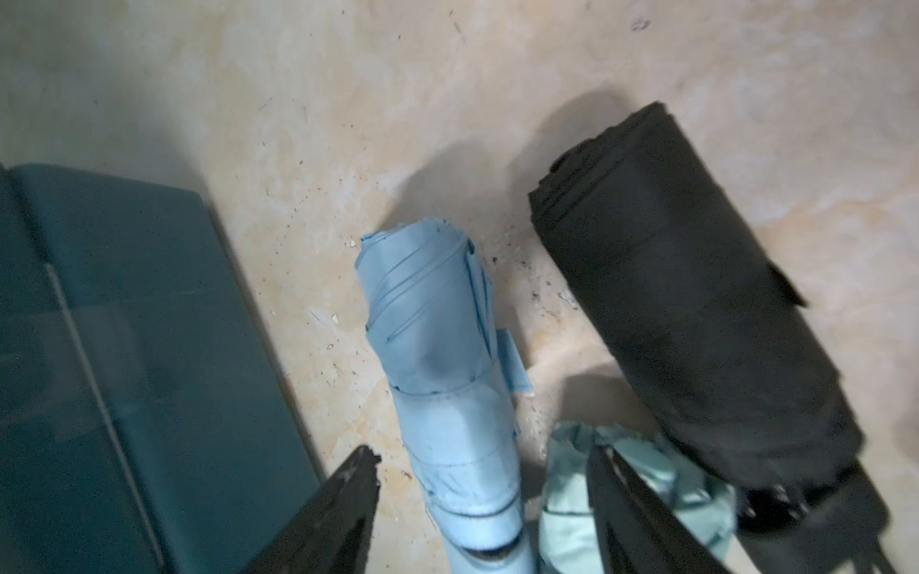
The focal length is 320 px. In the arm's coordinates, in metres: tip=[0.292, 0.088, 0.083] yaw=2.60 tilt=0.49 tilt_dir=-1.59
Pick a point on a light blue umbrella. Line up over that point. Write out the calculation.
Light blue umbrella: at (451, 365)
Where the gripper would land: (492, 418)
Offset right in the picture ~ -0.015 m
Offset up in the picture ~ 0.019 m
Picture right, in the arm's axes = (cos(yaw), sin(yaw)) = (cos(2.60), sin(2.60)) = (-0.857, 0.516)
Picture up, in the arm's axes = (-sin(yaw), cos(yaw)) = (-0.516, -0.857)
Move = offset right * picture right + offset up * picture up = -0.015 * (-0.857, 0.516) + 0.019 * (-0.516, -0.857) = (0.003, -0.024) m
Goal = tip + move = (0.292, 0.088) + (0.003, -0.024) = (0.295, 0.064) m
Length of the move = sqrt(0.003**2 + (-0.024)**2) = 0.024 m
Lined up before the move (within 0.02 m)? 0.024 >= 0.02, so no
